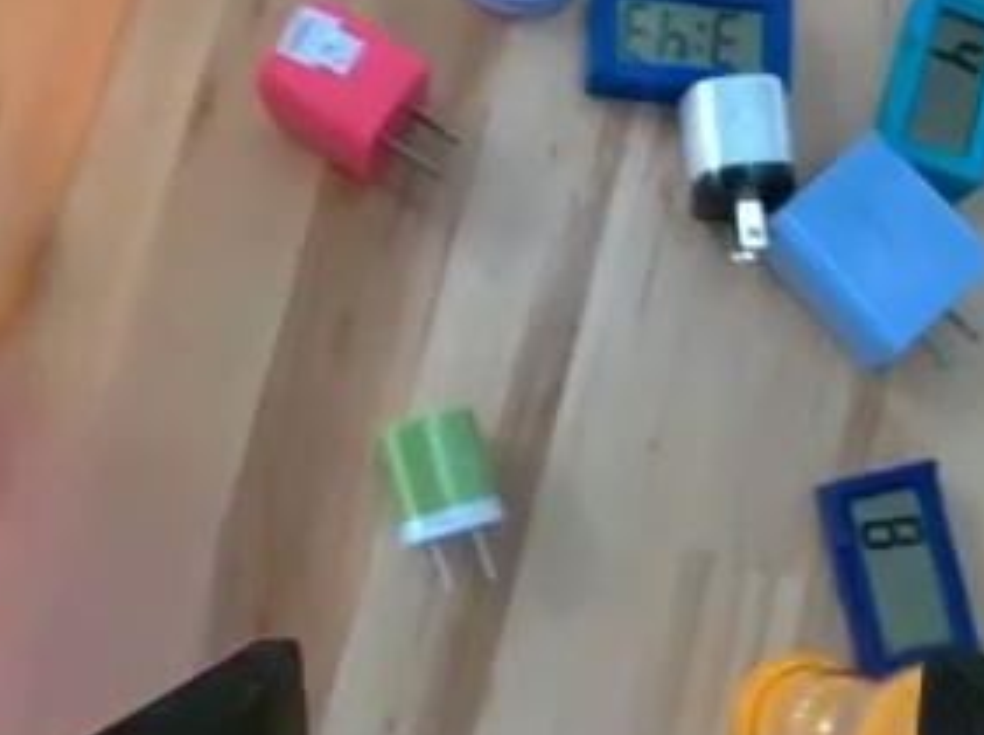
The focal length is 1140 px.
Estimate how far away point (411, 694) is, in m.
0.336
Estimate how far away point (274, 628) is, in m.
0.334
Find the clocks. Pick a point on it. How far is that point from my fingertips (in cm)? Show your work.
Where the fingertips would meet: pixel (613, 716), depth: about 11.0 cm
Clocks: pixel (695, 36), depth: about 35.0 cm
Forward = object depth - fingertip depth = 35.0 - 11.0 = 24.0 cm
Right of the fingertips: about 4.8 cm
Down from the fingertips: about -16.8 cm
Straight-line distance = sqrt(forward^2 + right^2 + down^2) = sqrt(24.0^2 + 4.8^2 + (-16.8)^2) = 29.7 cm
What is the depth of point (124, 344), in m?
0.336
